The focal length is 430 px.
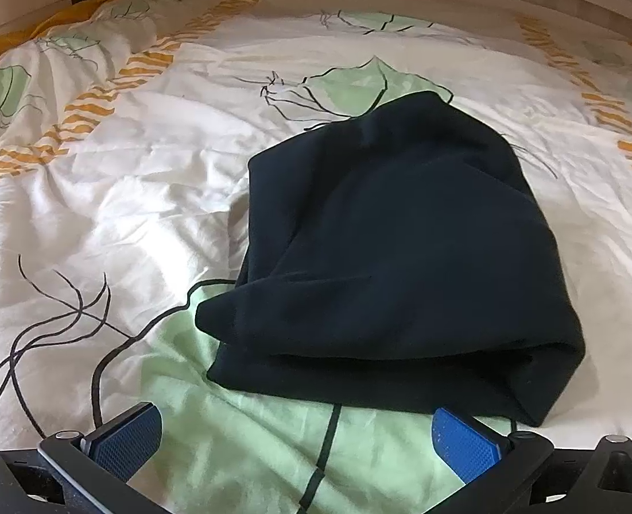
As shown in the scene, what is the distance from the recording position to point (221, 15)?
94.4cm

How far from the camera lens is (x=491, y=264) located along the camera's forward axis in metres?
0.20

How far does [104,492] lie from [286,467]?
0.13 meters

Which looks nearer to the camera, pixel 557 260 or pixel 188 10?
pixel 557 260

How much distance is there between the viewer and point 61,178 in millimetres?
401

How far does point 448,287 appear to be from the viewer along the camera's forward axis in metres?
0.20

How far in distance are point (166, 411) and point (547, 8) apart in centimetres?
144.1

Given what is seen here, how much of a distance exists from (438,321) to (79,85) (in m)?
0.69

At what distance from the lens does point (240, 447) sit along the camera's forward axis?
18.7 cm

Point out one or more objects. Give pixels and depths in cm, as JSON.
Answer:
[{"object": "dark garment", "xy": [395, 253], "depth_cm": 23.3}, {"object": "white duvet", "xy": [72, 214], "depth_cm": 34.0}]

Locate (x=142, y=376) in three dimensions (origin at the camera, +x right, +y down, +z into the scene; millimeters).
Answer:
(-90, 60, 203)

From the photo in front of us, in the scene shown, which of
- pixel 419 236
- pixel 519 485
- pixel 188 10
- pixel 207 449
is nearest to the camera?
pixel 519 485

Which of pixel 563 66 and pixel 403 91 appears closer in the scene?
pixel 403 91

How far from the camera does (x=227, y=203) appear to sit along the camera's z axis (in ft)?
1.16

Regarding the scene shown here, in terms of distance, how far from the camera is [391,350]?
186mm

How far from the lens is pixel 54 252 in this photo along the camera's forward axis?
11.17 inches

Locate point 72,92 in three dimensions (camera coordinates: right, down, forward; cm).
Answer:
(-39.0, -28.2, 57.9)

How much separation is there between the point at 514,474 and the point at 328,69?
676 millimetres
